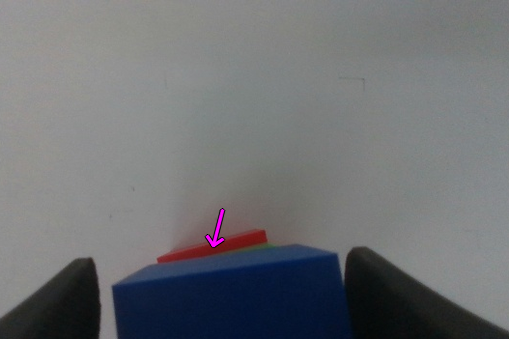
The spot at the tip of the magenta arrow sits 4.8 inches from the gripper's fingertips.
